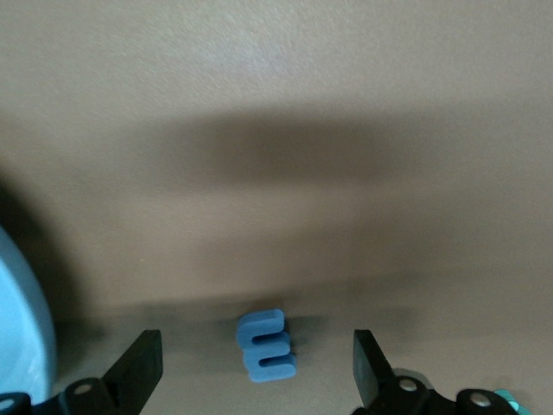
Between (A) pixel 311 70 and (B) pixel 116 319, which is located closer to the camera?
(A) pixel 311 70

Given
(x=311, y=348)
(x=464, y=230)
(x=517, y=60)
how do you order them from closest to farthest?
1. (x=517, y=60)
2. (x=464, y=230)
3. (x=311, y=348)

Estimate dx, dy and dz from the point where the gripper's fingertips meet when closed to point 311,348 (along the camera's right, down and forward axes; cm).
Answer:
(2.6, 0.7, 0.3)

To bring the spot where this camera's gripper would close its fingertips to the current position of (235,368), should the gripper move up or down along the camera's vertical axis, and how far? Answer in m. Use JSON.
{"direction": "down", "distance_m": 0.019}

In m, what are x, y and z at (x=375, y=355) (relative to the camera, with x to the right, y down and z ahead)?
(0.036, 0.054, 0.125)

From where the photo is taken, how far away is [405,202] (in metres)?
0.142

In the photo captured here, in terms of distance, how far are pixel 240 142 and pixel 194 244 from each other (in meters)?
0.050

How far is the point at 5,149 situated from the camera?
0.137 m

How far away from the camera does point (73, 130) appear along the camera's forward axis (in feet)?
0.440

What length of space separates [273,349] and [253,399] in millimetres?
41

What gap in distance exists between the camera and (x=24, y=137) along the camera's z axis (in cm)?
13.5

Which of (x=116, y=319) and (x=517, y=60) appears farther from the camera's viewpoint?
(x=116, y=319)

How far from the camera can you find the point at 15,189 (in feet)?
0.465

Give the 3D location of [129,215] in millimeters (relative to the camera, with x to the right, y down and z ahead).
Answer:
(-65, 2, 145)

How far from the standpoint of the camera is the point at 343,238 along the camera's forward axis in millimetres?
148

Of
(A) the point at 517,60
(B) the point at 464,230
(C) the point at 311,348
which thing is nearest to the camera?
(A) the point at 517,60

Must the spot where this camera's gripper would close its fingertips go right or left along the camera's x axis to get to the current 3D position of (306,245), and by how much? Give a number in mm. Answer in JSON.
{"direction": "right", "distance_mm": 22}

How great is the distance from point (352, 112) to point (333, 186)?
0.030 meters

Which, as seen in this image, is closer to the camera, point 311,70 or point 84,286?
point 311,70

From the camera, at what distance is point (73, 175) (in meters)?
0.140

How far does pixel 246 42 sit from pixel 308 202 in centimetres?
6.6

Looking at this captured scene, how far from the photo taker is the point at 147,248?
0.150 m

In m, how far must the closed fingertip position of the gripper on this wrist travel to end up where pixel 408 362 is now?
0.077

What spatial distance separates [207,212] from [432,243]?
0.327 feet

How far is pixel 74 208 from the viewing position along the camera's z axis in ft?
0.472

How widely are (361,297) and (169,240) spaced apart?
9.2cm

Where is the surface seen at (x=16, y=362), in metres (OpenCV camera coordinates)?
(-0.122, 0.071, 0.155)
